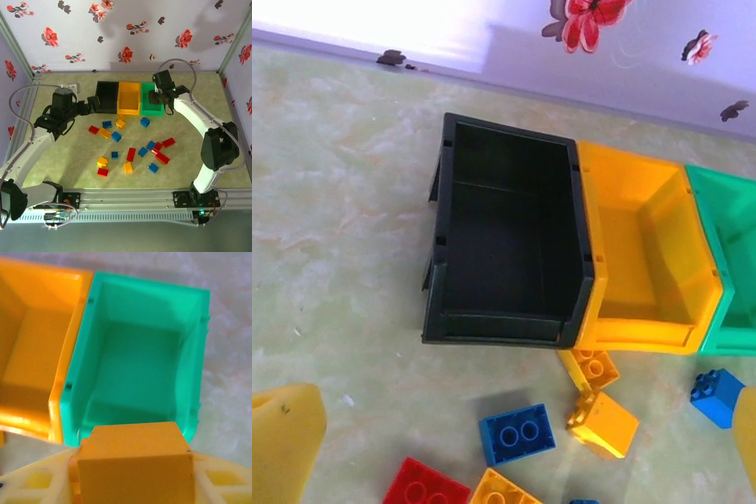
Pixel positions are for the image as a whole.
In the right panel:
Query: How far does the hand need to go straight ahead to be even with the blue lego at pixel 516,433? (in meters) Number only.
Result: 0.124
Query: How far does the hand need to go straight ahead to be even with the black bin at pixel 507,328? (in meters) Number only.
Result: 0.175
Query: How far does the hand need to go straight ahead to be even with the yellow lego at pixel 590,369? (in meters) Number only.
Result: 0.180
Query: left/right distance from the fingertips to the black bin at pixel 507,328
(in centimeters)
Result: left 1.6
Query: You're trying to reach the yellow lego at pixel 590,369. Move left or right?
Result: right
